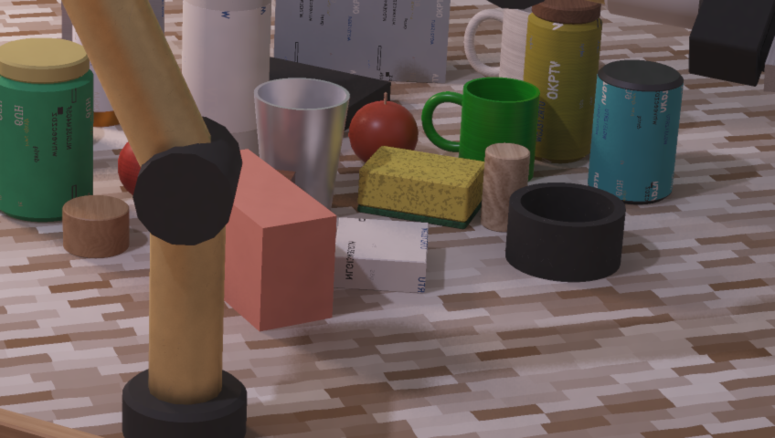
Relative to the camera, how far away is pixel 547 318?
1.723m

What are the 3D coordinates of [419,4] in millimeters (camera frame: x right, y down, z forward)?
(31, -209, 2187)

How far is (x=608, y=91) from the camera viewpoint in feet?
6.299

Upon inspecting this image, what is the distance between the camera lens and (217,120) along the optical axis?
1942 mm

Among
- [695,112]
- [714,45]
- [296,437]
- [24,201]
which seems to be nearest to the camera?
[714,45]

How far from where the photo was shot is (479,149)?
6.441ft

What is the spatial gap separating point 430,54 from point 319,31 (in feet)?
0.366

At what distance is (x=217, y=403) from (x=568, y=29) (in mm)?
629

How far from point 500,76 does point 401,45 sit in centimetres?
10.5

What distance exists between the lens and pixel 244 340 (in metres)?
1.660

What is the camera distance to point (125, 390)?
1.505 m

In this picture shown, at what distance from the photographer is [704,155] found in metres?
2.070

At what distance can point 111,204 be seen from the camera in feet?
5.909

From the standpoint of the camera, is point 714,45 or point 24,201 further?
point 24,201

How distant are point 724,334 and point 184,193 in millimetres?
495

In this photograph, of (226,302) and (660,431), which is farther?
(226,302)

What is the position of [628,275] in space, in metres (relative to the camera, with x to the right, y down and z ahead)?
(0.193, 0.045, 1.808)
